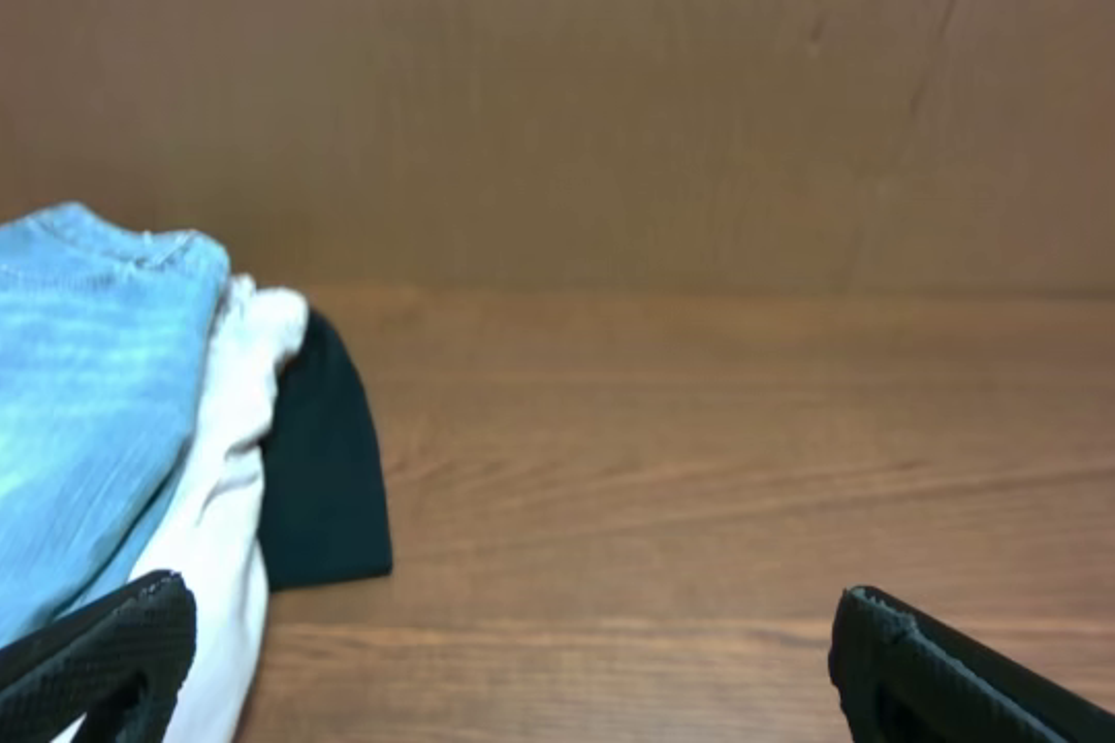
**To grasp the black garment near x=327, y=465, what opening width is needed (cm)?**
about 6.9 cm

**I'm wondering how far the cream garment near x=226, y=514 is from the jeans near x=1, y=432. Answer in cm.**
about 13.1 cm

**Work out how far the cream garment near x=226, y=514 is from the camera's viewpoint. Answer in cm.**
about 31.6 cm

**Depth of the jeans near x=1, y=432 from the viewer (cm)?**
about 33.6 cm

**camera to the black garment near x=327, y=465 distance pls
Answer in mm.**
about 385 mm

